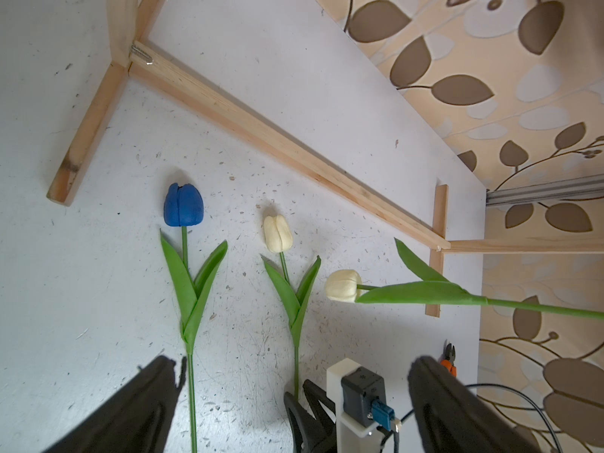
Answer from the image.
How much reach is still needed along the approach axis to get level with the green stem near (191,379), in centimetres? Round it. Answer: about 10 cm
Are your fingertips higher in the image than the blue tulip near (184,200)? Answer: no
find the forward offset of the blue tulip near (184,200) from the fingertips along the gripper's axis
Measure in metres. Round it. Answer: about 0.16 m
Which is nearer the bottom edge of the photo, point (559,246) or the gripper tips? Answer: the gripper tips
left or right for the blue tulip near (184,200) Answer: left
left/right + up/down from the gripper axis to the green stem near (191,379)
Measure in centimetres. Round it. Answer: left 11 cm, down 16 cm
